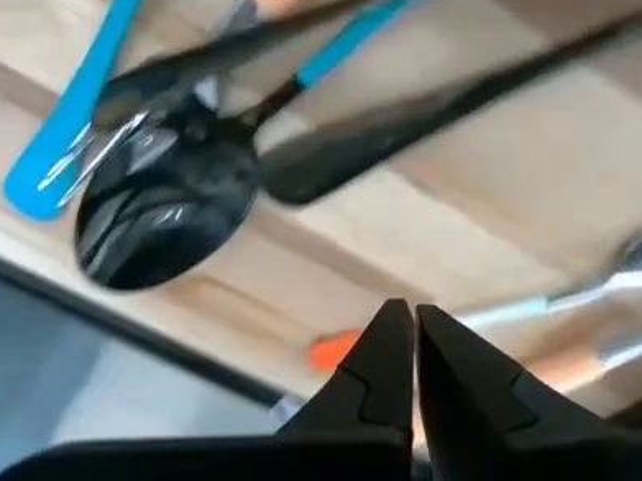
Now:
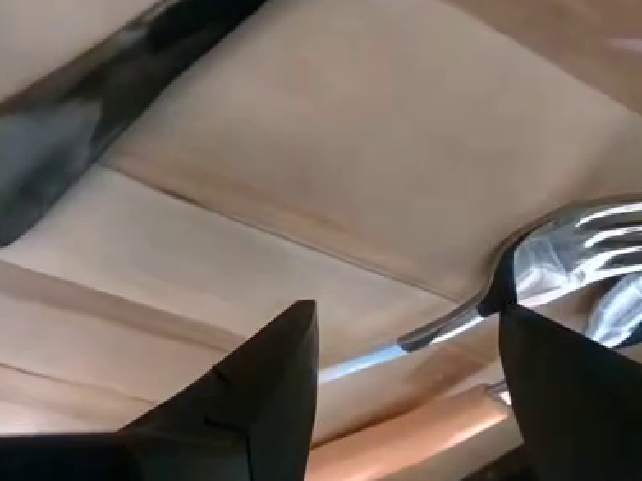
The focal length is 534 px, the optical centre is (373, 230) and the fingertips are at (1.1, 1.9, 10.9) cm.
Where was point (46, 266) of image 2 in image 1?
[320, 227]
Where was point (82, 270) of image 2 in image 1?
[340, 231]
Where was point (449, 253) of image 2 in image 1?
[581, 243]
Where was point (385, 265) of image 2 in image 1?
[533, 246]
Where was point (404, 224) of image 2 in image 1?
[556, 221]
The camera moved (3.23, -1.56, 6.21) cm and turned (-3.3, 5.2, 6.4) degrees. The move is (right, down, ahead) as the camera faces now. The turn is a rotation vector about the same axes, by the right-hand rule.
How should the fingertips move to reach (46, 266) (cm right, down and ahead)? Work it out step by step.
Match in image 1: (320, 227)
Lens distortion: small
With the camera's turn undone = (320, 227) rotated by (3.3, -5.2, -6.4) degrees = (269, 205)
Shift in x = 269 - 46 = 223 px
Pixels from centre = 269 - 373 = -104 px
Depth = (focal length × move right - pixels from centre × move ahead) / shift = (534 × 3.23 - (-104) × 6.21) / 223 = (1724.82 - (-645.84)) / 223 = 2370.66 / 223 = 10.6 cm
Right of the camera = (x - centre x) × depth / focal length = (46 - 373) × 10.6 / 534 = -6.5 cm
Down from the camera = (y - centre y) × depth / focal length = (266 - 230) × 10.6 / 534 = 0.7 cm
Offset = (right, down, depth) - fingertips = (-6.5, 0.7, 10.6) - (1.1, 1.9, 10.9) = (-7.6, -1.2, -0.3) cm
Would the fingertips close on that exact spot? no
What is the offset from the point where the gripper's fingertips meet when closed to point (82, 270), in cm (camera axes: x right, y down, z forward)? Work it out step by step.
Match in image 1: (340, 231)
Lens distortion: small
With the camera's turn undone = (340, 231) rotated by (3.3, -5.2, -6.4) degrees = (290, 207)
Shift in x = 290 - 82 = 208 px
Pixels from centre = 290 - 373 = -83 px
Depth = (focal length × move right - pixels from centre × move ahead) / shift = (534 × 3.23 - (-83) × 6.21) / 208 = (1724.82 - (-515.43)) / 208 = 2240.25 / 208 = 10.8 cm
Right of the camera = (x - centre x) × depth / focal length = (82 - 373) × 10.8 / 534 = -5.9 cm
Down from the camera = (y - centre y) × depth / focal length = (270 - 230) × 10.8 / 534 = 0.8 cm
Offset = (right, down, depth) - fingertips = (-5.9, 0.8, 10.8) - (1.1, 1.9, 10.9) = (-7.0, -1.1, -0.1) cm
Would the fingertips close on that exact spot? no
